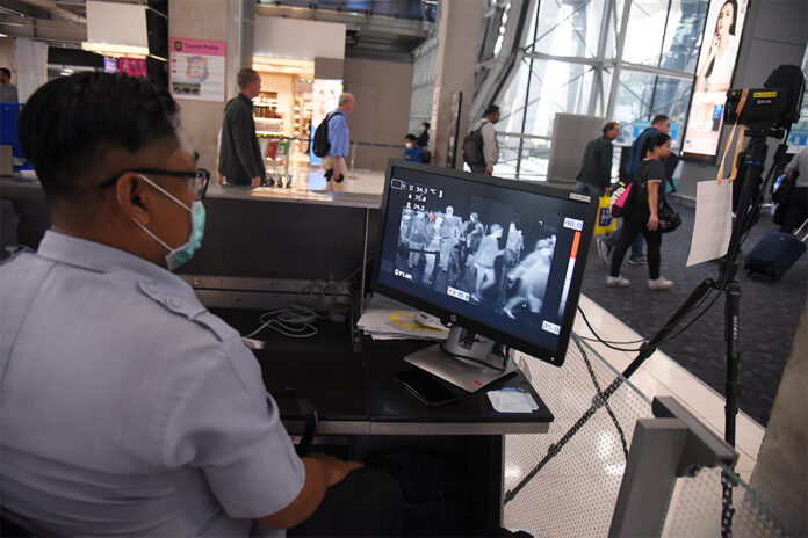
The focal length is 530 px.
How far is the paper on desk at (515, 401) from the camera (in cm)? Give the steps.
Opposite edges: (489, 400), (535, 400)
Actual size ≈ 11.3 cm
Size in pixels = 535 - 489 = 46 px
Depth = focal length · actual size / size in pixels = 530 · 11.3 / 46 = 130.2 cm
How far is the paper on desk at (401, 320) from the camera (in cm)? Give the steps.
Opposite edges: (365, 309), (443, 339)
Actual size ≈ 26.7 cm
Size in pixels = √((443 - 365)² + (339 - 309)²) = 84 px
Depth = focal length · actual size / size in pixels = 530 · 26.7 / 84 = 168.5 cm
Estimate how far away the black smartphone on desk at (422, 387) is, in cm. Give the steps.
Opposite edges: (401, 370), (447, 404)
Actual size ≈ 14.4 cm
Size in pixels = √((447 - 401)² + (404 - 370)²) = 57 px
Depth = focal length · actual size / size in pixels = 530 · 14.4 / 57 = 133.9 cm
